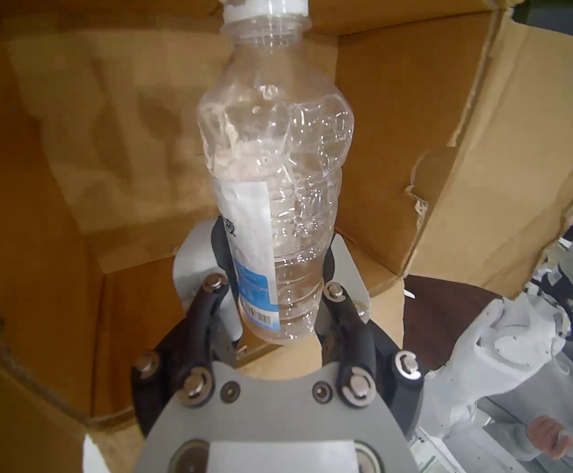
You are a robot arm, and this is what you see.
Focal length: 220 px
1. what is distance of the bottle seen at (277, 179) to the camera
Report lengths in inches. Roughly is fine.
Roughly 3 inches from the viewpoint.
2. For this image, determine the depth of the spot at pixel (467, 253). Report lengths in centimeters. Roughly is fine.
The spot at pixel (467, 253) sits about 22 centimeters away.
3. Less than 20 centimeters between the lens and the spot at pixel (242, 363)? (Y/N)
Y.
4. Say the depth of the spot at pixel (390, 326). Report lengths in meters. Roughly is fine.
0.25 meters.
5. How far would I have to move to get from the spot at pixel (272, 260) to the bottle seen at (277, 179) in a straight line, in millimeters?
That's roughly 36 millimeters.
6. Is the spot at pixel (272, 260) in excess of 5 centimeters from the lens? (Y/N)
Y.
